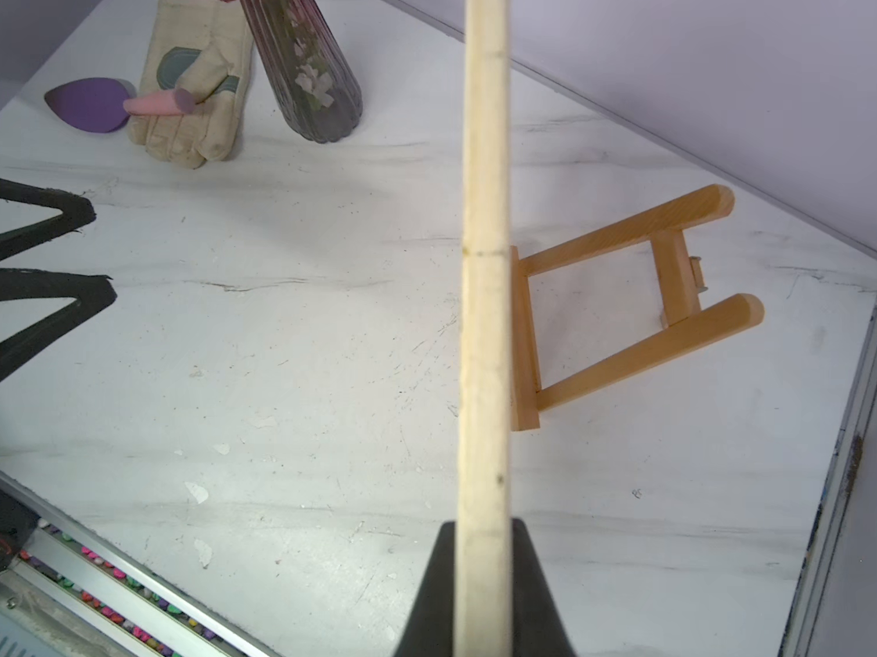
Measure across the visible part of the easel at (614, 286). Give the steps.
Real size ~ 11.7 cm
Edges: (597, 229), (641, 371)
Size in the image = sqrt((641 - 597)**2 + (371 - 229)**2) = 149 px
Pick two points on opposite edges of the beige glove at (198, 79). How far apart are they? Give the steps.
Real size ~ 14.1 cm
Edges: (145, 67), (246, 91)
Size in the image = sqrt((246 - 145)**2 + (91 - 67)**2) = 104 px
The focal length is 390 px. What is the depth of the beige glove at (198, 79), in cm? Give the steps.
Distance from the camera = focal length * real size / size in the image = 390 * 14.1 / 104 = 52.9 cm
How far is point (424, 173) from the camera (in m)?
0.515
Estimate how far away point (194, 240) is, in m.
0.480
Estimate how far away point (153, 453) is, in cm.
42.7
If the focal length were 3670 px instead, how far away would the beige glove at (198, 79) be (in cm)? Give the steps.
Distance from the camera = focal length * real size / size in the image = 3670 * 14.1 / 104 = 497.6 cm
